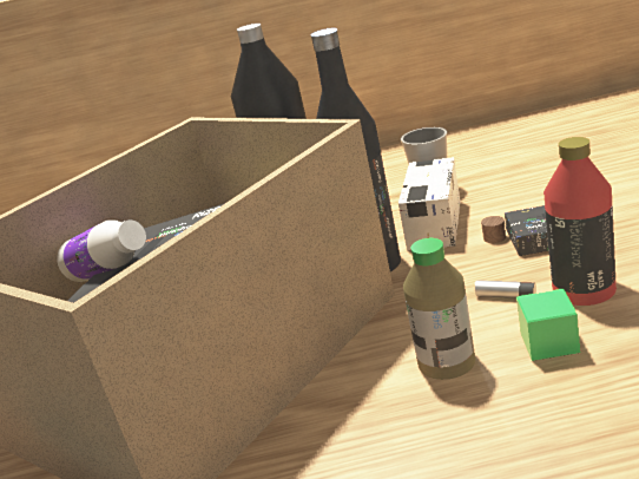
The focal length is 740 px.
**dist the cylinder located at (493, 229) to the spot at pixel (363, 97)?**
About 0.491m.

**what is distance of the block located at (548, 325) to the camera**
About 0.693m.

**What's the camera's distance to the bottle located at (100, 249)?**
About 0.727m.

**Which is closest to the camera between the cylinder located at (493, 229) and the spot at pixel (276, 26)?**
The cylinder located at (493, 229).

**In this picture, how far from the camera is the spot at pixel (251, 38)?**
About 0.896m.

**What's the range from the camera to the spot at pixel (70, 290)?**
About 0.814m.

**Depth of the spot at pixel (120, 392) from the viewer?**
About 0.568m.

